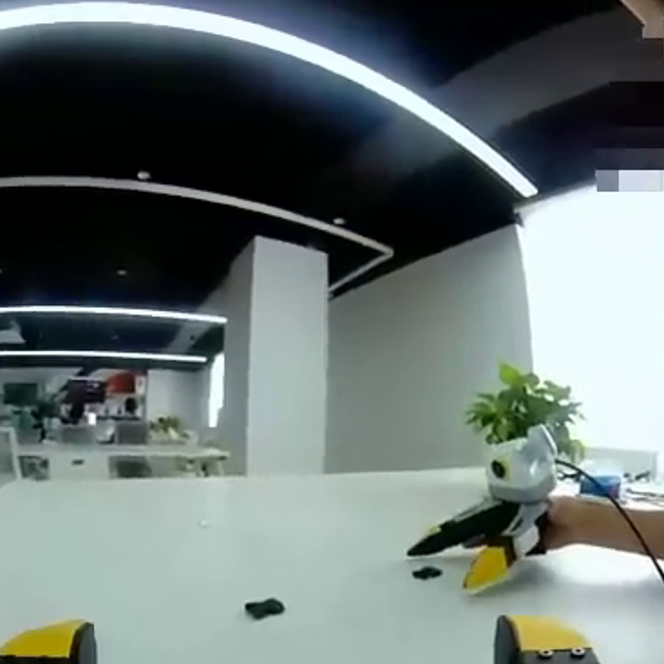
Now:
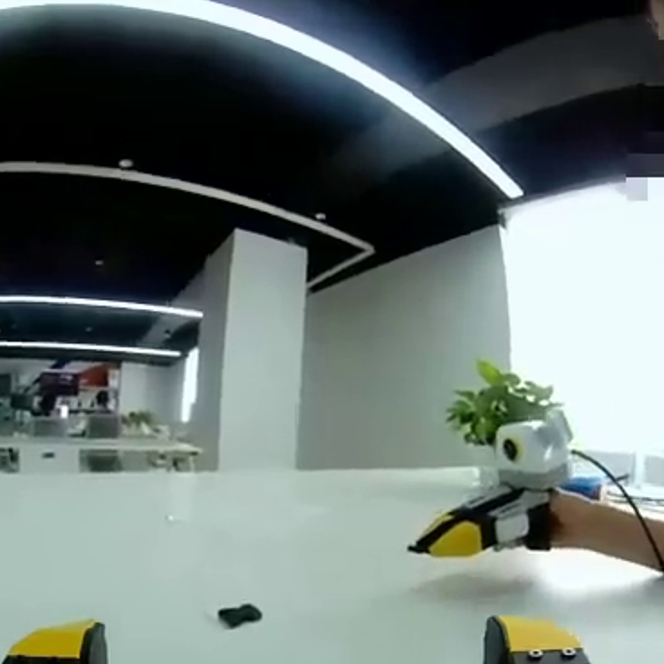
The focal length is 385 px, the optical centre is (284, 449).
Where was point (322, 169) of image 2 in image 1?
[339, 173]
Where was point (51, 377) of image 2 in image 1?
[78, 384]
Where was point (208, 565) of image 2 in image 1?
[235, 566]
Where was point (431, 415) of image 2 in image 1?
[453, 417]
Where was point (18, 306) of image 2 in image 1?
[43, 316]
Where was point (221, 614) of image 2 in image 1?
[247, 607]
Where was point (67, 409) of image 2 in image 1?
[95, 416]
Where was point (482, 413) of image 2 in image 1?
[502, 414]
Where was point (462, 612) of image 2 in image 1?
[476, 608]
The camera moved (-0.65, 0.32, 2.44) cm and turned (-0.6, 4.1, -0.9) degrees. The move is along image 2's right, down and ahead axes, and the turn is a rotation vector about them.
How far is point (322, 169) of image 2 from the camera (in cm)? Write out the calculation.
In image 1: (339, 173)
Lens distortion: too large to triangulate
Depth by eye ≈ 209.9 cm
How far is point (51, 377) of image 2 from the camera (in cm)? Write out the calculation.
In image 1: (78, 384)
Lens distortion: too large to triangulate
Depth by eye ≈ 447.8 cm
